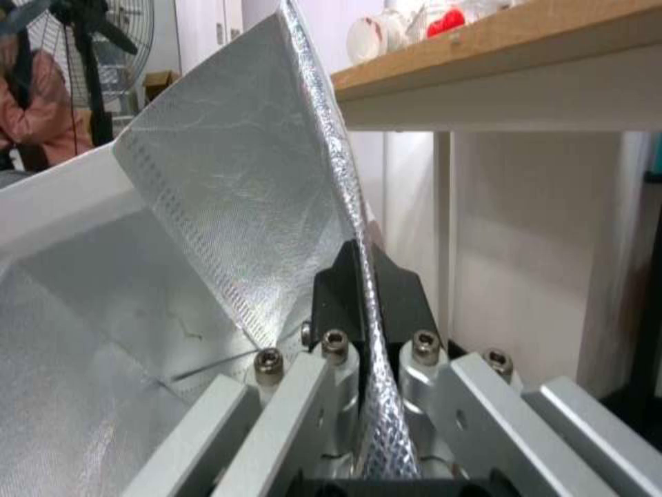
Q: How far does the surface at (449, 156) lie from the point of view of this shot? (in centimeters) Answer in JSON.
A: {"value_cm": 110.9}
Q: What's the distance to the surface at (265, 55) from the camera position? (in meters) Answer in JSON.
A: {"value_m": 0.170}
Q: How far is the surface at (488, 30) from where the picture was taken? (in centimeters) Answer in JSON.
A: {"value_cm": 26.3}
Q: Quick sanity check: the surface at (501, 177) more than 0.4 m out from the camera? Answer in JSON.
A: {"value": true}
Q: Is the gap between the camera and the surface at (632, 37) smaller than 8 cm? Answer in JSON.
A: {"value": false}
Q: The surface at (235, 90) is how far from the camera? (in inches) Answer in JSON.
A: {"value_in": 6.9}
